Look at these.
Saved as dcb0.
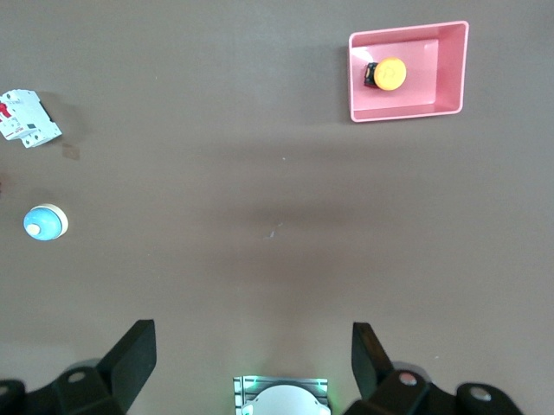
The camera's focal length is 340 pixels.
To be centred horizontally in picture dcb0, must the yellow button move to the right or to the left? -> left
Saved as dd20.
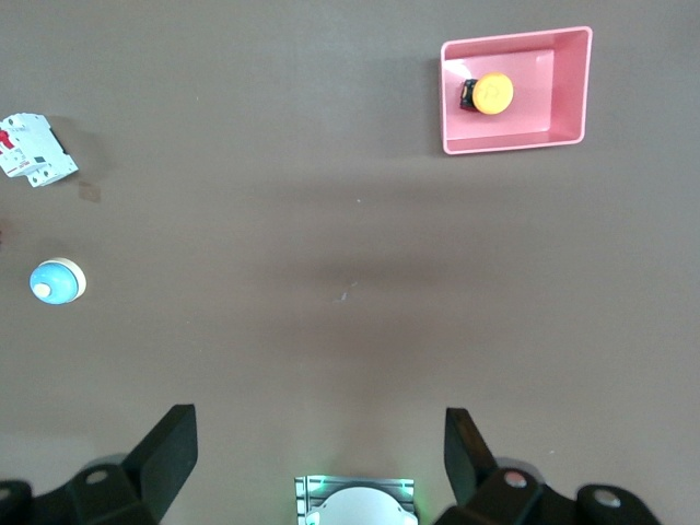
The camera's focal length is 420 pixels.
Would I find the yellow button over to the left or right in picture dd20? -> right
